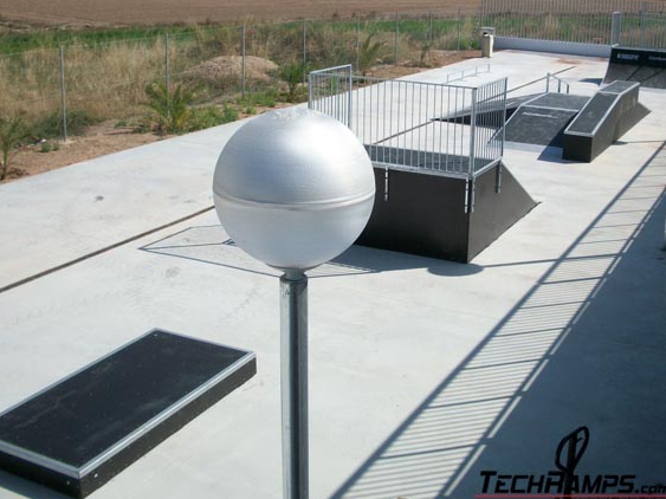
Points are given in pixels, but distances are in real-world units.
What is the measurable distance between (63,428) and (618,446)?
14.1ft

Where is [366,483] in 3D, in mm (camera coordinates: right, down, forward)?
(243, 1714, 6671)

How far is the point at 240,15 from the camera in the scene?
49957 mm

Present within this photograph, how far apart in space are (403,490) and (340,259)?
205 inches

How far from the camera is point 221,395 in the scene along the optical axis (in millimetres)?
7844

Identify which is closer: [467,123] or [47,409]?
[47,409]

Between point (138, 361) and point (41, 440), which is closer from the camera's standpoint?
point (41, 440)

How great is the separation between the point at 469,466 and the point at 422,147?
1069 cm

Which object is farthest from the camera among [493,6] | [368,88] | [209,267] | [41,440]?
[493,6]

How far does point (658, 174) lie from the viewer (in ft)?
52.5

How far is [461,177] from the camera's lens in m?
11.3

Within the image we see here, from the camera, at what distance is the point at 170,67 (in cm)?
2542

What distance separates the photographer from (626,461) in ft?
22.8

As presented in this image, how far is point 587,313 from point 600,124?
8.14 meters

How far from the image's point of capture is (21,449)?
661 centimetres

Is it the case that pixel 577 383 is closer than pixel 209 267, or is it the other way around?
pixel 577 383

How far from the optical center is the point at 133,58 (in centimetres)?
2341

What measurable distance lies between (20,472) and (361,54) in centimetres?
2283

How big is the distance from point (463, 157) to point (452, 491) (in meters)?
6.66

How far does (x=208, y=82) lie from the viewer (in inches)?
982

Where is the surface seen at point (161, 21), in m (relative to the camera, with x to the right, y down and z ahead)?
(-8.92, -11.84, 47.28)

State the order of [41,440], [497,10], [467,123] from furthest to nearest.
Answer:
[497,10] > [467,123] > [41,440]

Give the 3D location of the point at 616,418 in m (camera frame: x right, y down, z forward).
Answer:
(2.37, 1.41, 7.62)
